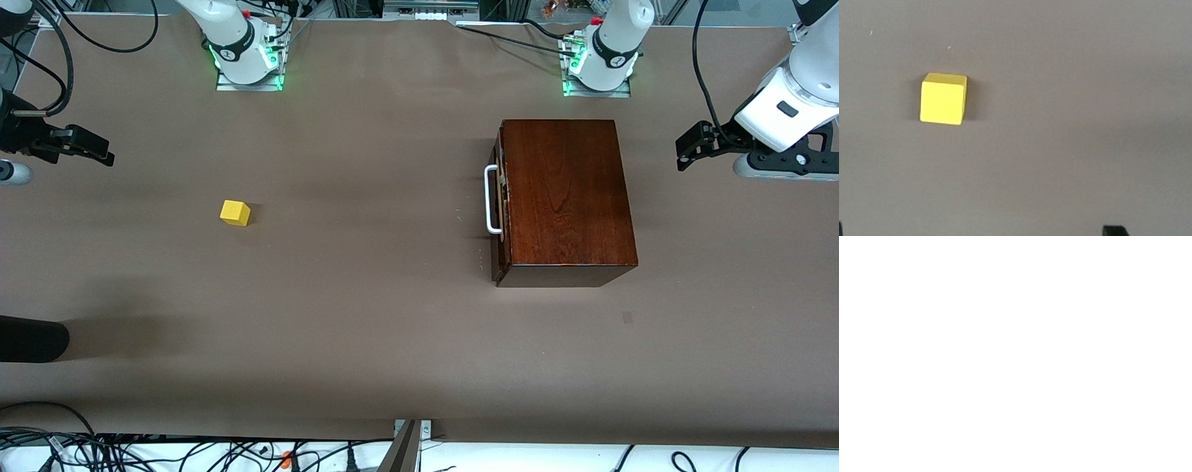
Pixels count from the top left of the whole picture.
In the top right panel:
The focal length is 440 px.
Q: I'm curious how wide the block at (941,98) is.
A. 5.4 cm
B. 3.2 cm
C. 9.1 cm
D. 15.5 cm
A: A
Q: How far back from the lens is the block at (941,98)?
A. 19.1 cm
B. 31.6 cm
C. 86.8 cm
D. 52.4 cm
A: D
